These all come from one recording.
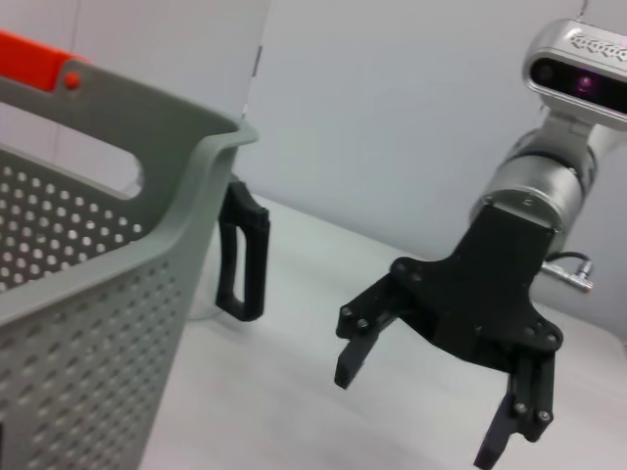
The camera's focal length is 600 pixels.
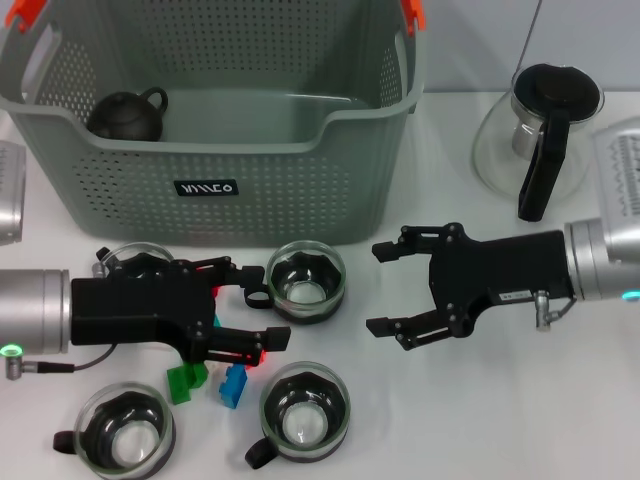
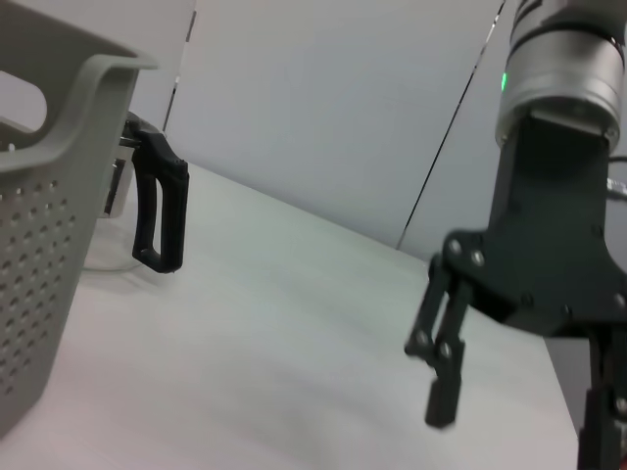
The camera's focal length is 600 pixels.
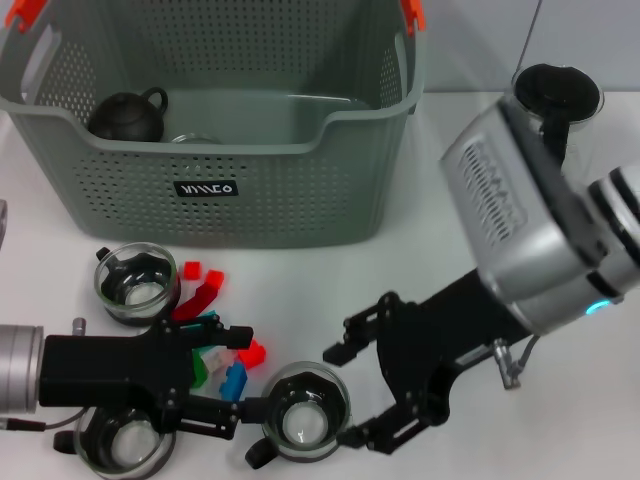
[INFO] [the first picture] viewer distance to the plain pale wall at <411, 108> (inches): 31
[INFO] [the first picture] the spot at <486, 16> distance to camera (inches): 29
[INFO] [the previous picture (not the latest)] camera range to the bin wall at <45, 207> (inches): 9
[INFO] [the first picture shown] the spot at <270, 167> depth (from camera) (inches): 34
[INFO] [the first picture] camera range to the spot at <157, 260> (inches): 9
